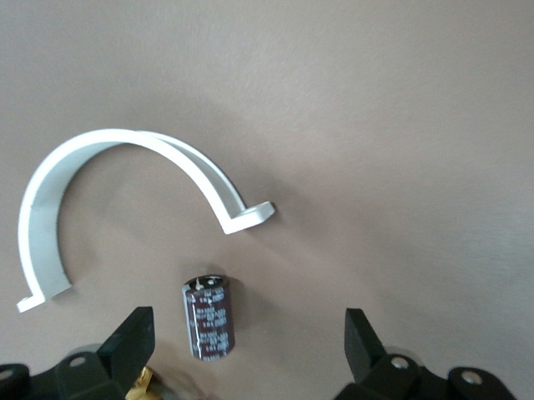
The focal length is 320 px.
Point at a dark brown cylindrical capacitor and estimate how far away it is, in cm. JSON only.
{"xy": [206, 293], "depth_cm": 19.8}
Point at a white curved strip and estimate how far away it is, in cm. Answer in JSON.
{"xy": [47, 279], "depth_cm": 23.2}
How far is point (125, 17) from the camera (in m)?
0.203
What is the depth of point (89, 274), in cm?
24.5
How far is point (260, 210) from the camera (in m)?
0.185
